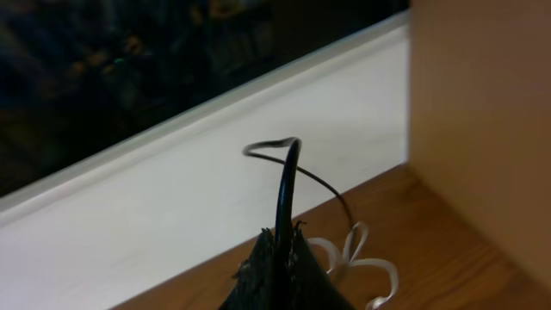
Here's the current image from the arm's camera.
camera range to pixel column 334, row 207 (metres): 0.730
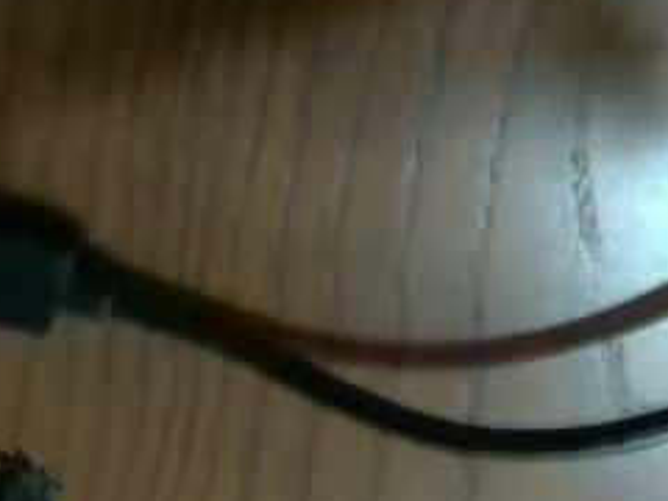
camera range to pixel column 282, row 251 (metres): 0.125
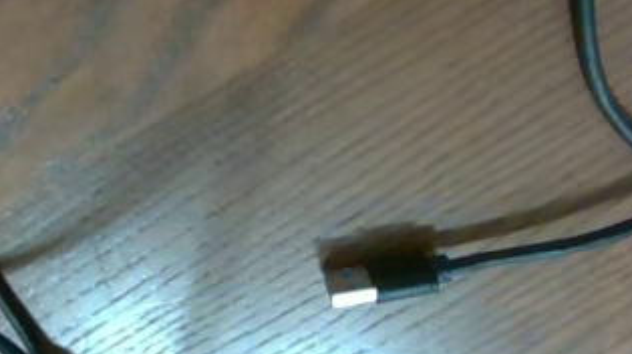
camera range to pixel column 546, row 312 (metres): 0.214
